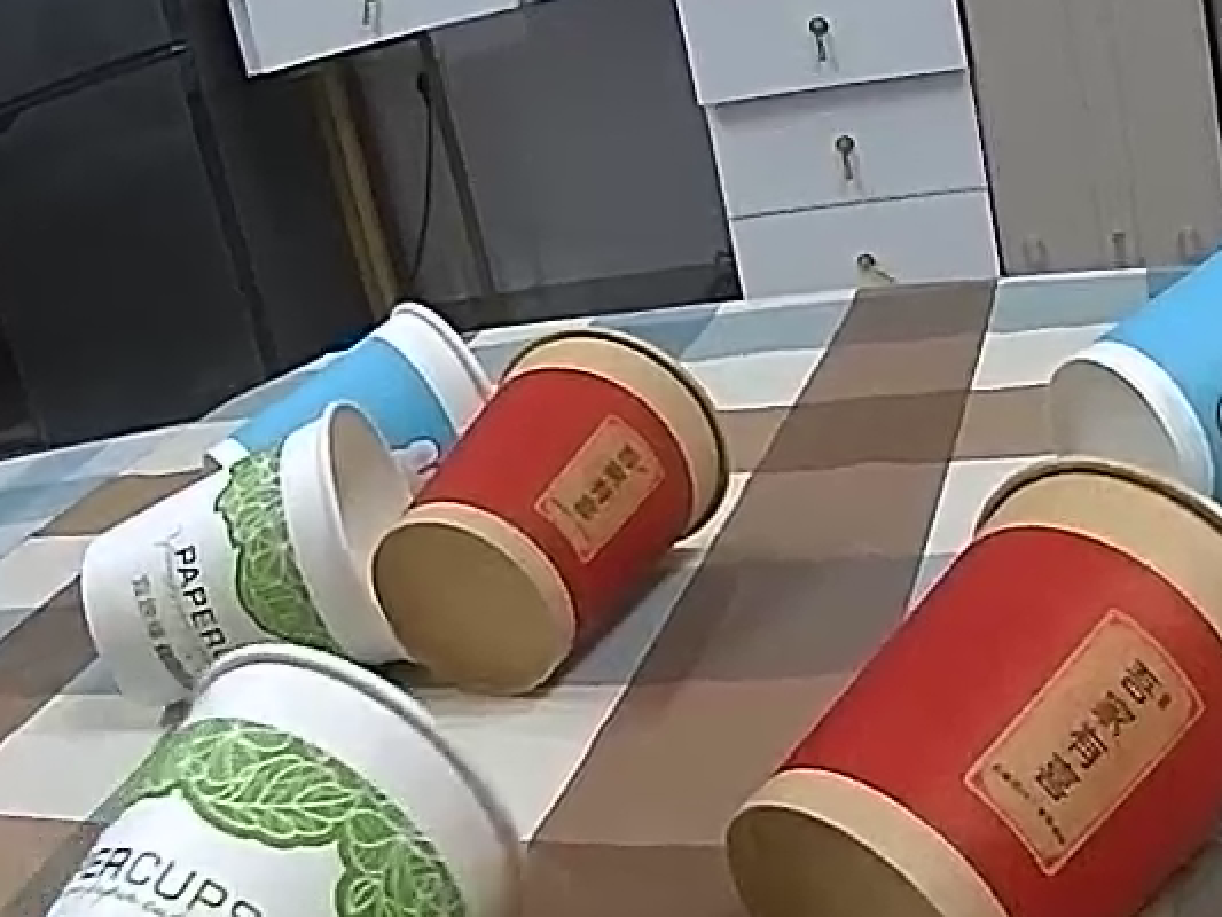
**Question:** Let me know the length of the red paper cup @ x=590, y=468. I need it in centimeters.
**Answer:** 10.5 centimeters

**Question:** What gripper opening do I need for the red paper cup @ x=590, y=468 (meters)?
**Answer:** 0.061 meters

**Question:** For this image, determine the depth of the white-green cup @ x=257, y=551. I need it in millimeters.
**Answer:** 352 millimeters

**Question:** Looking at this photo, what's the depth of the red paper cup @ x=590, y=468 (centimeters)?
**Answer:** 35.1 centimeters

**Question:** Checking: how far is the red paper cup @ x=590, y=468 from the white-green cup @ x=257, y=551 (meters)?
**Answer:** 0.088 meters

